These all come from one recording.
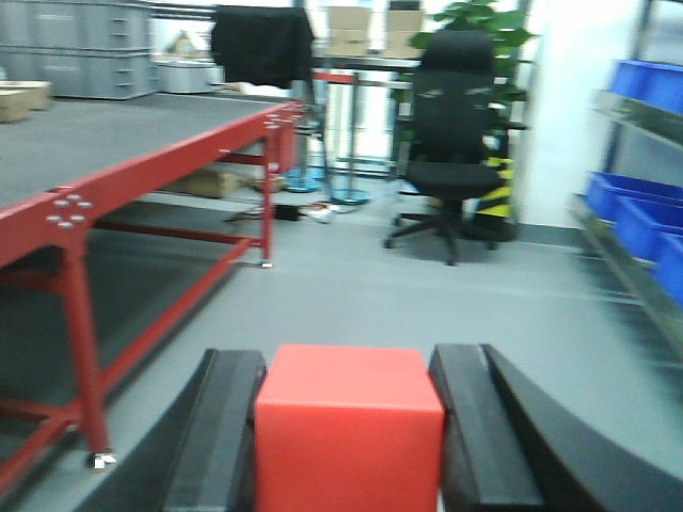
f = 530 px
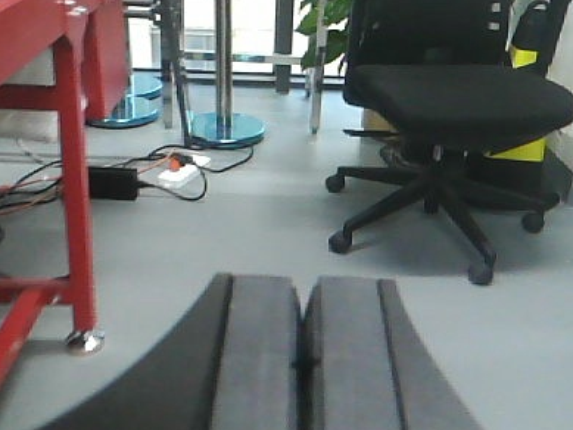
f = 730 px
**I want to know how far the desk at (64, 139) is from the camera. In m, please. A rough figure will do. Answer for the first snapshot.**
1.7 m

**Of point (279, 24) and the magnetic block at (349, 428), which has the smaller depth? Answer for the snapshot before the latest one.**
the magnetic block at (349, 428)

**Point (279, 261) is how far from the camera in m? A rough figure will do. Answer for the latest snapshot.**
1.9 m

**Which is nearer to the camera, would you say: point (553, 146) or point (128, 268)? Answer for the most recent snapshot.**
point (128, 268)

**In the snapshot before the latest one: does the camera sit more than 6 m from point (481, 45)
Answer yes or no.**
no

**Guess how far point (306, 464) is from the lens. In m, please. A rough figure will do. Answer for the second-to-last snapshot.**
0.1 m

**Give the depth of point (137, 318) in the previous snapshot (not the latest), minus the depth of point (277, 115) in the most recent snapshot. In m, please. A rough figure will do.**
-0.7 m

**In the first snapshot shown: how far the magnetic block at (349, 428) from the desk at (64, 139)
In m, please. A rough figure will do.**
1.8 m

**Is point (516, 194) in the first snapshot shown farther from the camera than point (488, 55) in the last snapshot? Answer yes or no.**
yes

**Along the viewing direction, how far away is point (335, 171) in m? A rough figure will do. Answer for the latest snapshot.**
2.4 m

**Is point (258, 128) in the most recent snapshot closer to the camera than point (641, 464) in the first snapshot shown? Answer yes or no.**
no

